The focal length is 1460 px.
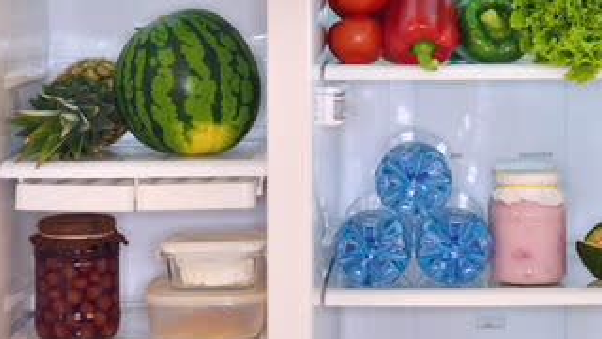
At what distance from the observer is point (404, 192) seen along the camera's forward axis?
110 inches

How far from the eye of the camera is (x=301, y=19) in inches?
96.6

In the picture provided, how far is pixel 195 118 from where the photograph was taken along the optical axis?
2.69 m

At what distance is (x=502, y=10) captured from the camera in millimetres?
2684

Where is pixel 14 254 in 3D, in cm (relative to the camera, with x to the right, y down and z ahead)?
(-56, 16, 288)

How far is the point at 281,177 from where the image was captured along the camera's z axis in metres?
2.50

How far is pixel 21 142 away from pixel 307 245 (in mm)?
692

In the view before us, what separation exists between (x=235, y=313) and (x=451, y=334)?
1.87ft

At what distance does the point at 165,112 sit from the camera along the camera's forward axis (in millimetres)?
2693

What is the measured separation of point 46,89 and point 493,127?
2.98ft

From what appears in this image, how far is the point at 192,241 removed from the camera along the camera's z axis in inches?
107

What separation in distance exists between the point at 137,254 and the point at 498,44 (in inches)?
34.7

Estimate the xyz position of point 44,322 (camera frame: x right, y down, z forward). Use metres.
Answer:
(-0.47, 0.28, 2.72)

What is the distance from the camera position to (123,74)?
272 centimetres

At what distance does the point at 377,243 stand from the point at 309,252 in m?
0.26

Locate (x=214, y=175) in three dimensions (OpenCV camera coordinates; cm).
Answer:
(-15, 1, 264)

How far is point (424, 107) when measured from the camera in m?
3.01

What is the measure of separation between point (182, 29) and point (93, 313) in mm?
545
